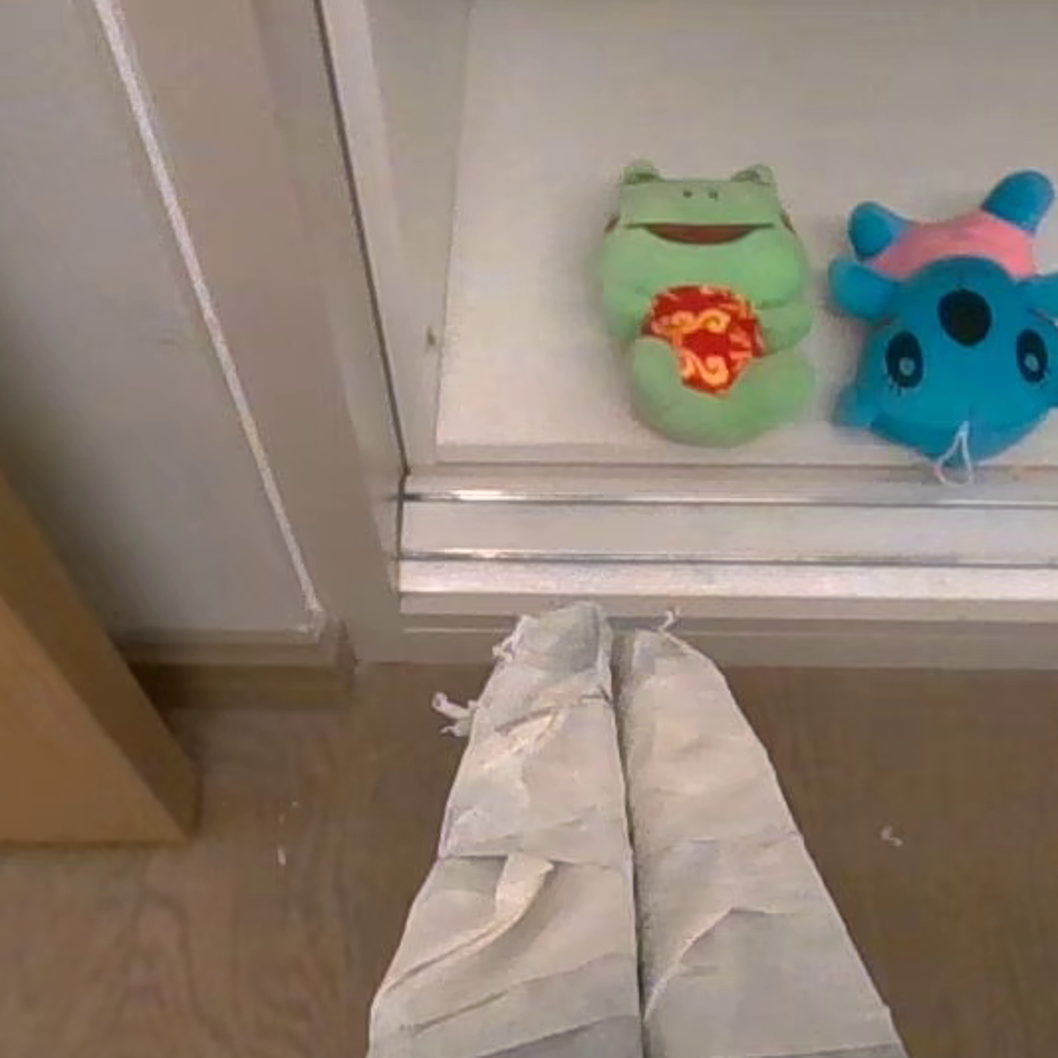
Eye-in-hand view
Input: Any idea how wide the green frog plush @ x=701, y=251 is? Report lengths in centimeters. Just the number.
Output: 12.6
